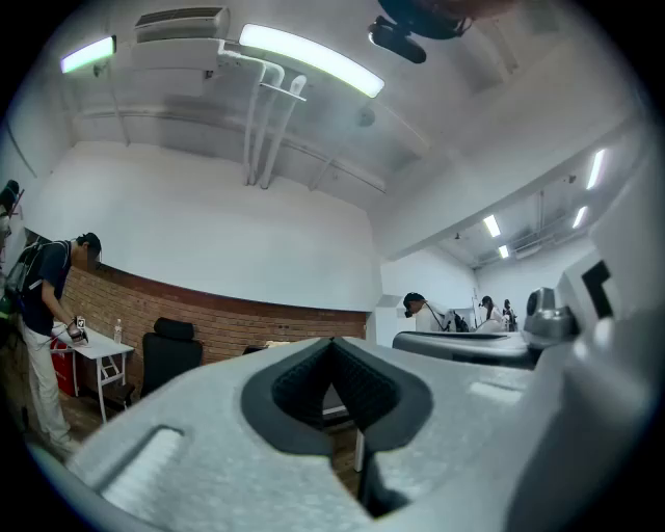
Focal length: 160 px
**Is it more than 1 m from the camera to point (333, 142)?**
Yes

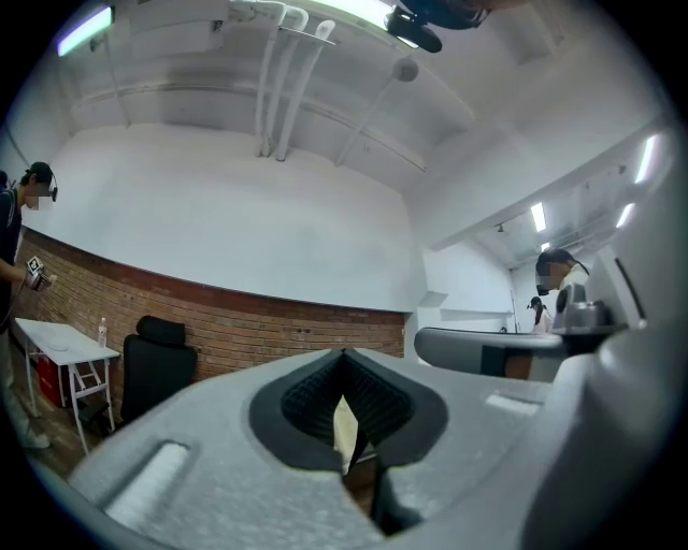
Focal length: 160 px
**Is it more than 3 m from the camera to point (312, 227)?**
No

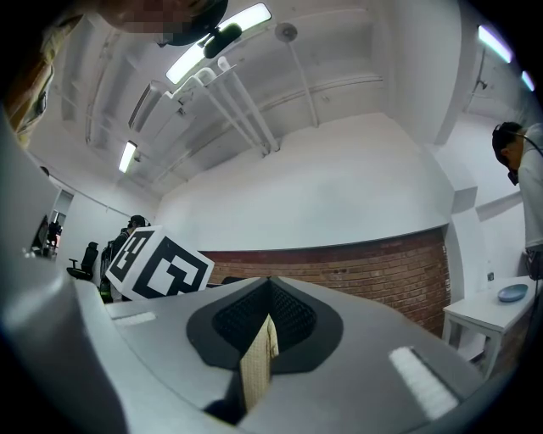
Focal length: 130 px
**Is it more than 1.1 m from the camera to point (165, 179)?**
Yes

